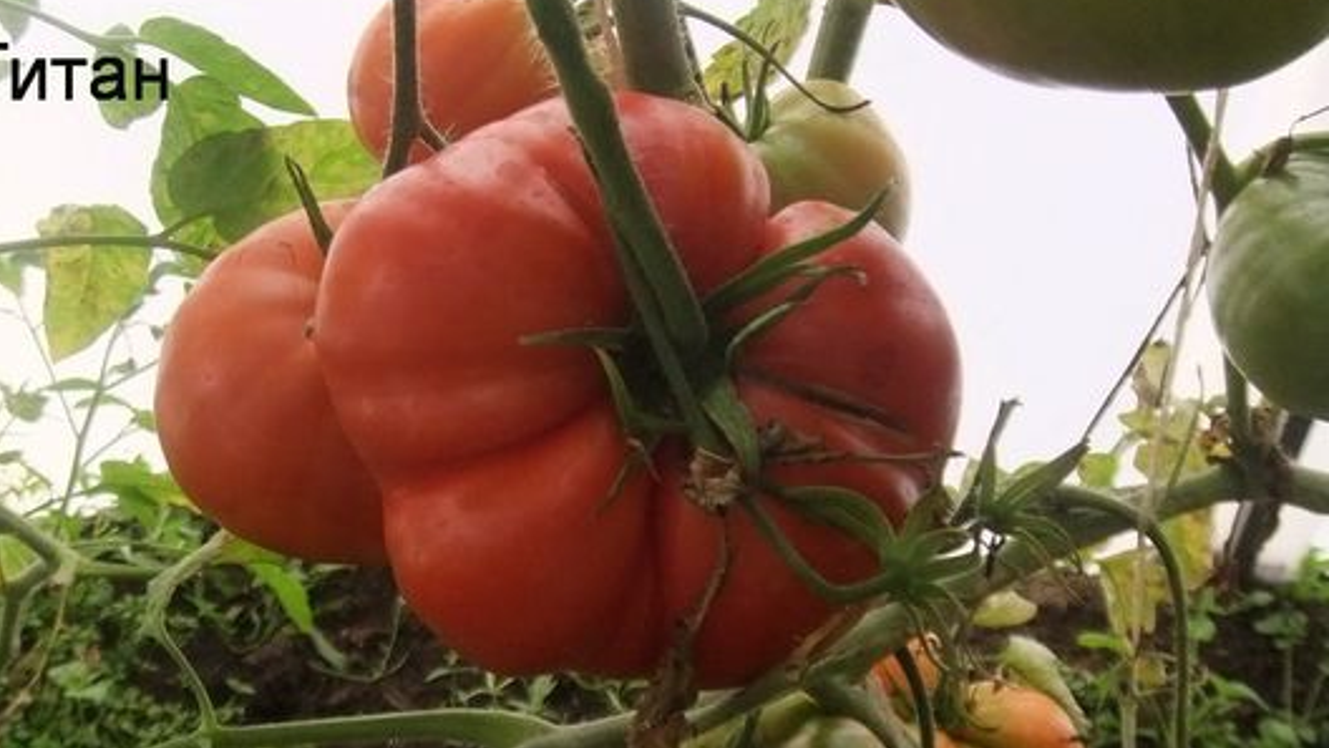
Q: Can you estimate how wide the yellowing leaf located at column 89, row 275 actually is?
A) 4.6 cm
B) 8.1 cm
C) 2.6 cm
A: C
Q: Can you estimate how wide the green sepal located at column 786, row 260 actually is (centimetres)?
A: 0.5 cm
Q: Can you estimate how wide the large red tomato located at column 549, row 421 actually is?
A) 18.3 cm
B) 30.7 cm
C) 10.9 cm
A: C
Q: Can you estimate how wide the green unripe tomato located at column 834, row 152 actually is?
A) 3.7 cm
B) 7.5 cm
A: A
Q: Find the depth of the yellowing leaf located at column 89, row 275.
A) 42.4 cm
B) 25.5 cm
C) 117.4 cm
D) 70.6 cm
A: D
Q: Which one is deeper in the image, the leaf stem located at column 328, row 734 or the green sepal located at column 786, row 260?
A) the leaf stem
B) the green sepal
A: A
